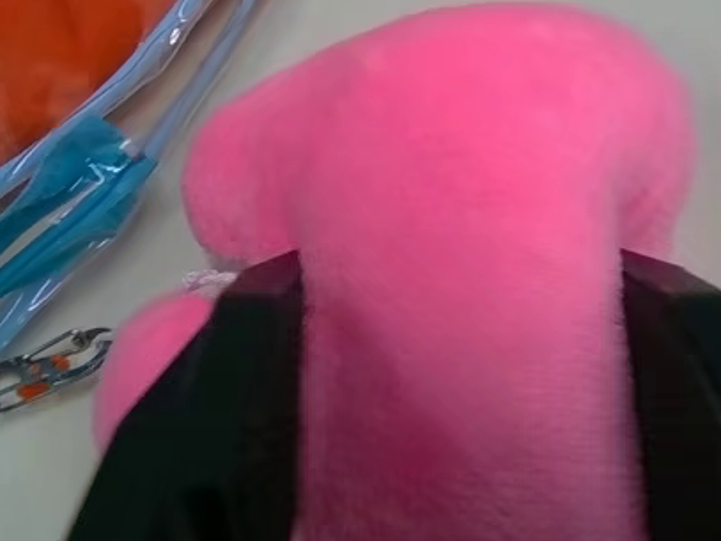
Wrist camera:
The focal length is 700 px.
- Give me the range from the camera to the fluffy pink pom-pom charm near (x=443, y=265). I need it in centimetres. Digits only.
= 7.9
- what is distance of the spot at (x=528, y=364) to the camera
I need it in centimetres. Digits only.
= 7.5
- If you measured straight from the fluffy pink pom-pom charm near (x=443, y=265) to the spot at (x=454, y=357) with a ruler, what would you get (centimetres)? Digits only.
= 1.0
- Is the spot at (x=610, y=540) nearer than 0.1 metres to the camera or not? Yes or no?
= Yes.
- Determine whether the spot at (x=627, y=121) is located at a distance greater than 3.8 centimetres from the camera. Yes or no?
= Yes.
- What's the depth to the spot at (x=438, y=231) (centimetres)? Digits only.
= 8.0
